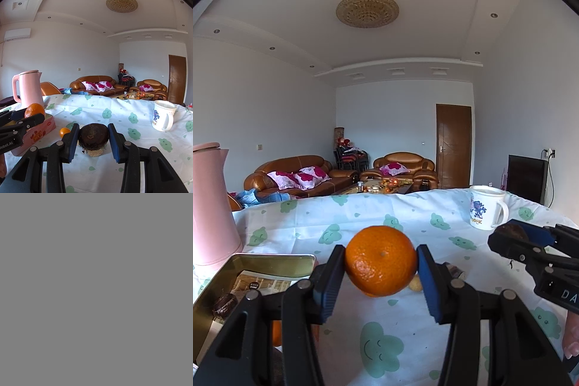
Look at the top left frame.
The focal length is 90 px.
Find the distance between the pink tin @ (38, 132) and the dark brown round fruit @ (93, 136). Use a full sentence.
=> The distance from the pink tin @ (38, 132) to the dark brown round fruit @ (93, 136) is 22 cm.
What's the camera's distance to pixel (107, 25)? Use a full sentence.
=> Pixel (107, 25) lies at roughly 263 cm from the camera.
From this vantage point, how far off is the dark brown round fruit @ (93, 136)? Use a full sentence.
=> The distance between the lens and the dark brown round fruit @ (93, 136) is 10 cm.
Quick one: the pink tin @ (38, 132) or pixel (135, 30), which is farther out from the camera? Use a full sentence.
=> Between pixel (135, 30) and the pink tin @ (38, 132), the more distant from the lens is pixel (135, 30).
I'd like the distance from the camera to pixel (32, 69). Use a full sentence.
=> Relative to the camera, pixel (32, 69) sits at a depth of 195 cm.
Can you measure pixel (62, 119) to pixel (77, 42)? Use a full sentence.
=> The actual distance between pixel (62, 119) and pixel (77, 42) is close to 315 cm.
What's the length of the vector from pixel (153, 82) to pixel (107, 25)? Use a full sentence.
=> The real-world distance between pixel (153, 82) and pixel (107, 25) is approximately 285 cm.
